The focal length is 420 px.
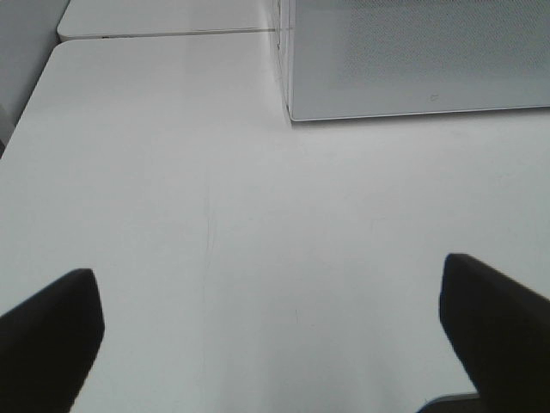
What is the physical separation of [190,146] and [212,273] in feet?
0.600

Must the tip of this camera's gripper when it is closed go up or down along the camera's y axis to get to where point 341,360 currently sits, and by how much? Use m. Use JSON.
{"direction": "down", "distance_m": 0.110}

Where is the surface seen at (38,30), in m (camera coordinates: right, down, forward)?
(-0.359, -0.240, 0.654)

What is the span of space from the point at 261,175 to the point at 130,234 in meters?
0.156

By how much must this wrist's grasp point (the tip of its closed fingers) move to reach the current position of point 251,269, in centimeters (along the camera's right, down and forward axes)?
(-2.1, 4.7, 28.8)

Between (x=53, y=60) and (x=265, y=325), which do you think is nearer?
(x=265, y=325)

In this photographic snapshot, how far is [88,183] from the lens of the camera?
48.8cm

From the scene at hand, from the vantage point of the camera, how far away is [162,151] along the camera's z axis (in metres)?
0.519

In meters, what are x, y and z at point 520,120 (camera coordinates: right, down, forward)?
(0.311, -0.085, 0.540)

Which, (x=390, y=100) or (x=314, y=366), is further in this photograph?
(x=390, y=100)

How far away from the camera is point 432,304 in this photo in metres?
0.382

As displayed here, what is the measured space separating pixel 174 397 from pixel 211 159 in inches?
10.34

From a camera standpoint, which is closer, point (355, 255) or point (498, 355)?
point (498, 355)

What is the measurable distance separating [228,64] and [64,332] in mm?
585

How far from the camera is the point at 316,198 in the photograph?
46.6 cm

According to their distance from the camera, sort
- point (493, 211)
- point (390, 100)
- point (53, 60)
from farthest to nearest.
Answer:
1. point (53, 60)
2. point (390, 100)
3. point (493, 211)

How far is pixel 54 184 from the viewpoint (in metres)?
0.488

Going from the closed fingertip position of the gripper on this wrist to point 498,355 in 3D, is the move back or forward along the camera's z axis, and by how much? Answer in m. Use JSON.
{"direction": "back", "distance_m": 0.025}

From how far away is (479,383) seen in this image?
105mm

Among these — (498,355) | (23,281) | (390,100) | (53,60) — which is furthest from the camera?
(53,60)

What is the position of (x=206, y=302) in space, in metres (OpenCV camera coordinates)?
(-0.061, 0.104, 0.387)

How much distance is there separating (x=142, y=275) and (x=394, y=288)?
23.8 cm

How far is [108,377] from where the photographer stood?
0.346 meters

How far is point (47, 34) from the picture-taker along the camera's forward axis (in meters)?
0.685

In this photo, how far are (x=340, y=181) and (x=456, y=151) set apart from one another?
0.149 metres

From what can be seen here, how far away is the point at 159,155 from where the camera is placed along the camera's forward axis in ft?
1.692

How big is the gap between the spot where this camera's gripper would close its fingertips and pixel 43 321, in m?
0.057
